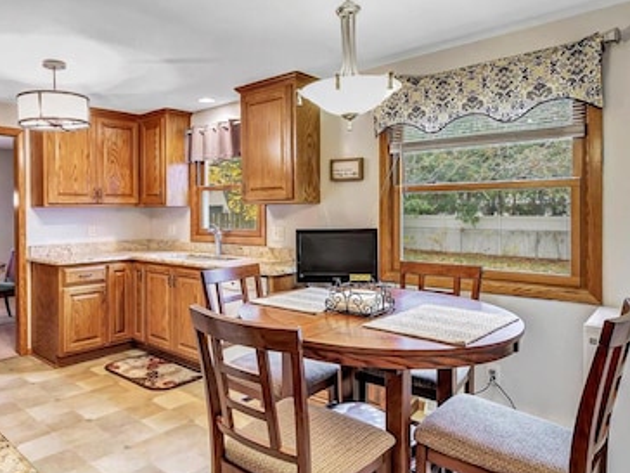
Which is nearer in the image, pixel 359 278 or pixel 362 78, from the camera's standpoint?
pixel 362 78

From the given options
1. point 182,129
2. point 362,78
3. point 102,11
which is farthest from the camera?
point 182,129

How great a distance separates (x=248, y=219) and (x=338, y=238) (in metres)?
1.26

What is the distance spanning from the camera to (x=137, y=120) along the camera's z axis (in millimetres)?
4720

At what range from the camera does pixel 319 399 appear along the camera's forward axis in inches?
131

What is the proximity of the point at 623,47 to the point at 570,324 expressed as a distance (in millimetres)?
1441

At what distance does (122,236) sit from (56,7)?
10.1 feet

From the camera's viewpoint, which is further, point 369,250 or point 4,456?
point 369,250

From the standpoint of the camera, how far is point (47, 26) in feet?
7.94

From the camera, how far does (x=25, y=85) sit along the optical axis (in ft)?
11.4

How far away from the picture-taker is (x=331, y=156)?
3721 millimetres

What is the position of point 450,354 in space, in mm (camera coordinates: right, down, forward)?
(415, 369, 1650)

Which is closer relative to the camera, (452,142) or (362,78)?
(362,78)

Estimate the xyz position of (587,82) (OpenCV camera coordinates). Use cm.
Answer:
(135, -79, 267)

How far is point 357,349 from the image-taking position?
5.33ft

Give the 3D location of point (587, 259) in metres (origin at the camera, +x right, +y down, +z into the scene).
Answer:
(1.40, 0.11, 2.81)

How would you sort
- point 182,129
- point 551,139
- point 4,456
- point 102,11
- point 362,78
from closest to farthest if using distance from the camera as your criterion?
point 4,456, point 362,78, point 102,11, point 551,139, point 182,129

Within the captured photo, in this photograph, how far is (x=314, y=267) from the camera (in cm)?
345

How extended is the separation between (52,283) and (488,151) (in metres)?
3.49

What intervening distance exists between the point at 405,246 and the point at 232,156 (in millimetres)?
1790

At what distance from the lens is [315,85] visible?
79.5 inches

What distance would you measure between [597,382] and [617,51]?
1943 millimetres

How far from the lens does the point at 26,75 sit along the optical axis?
10.5ft
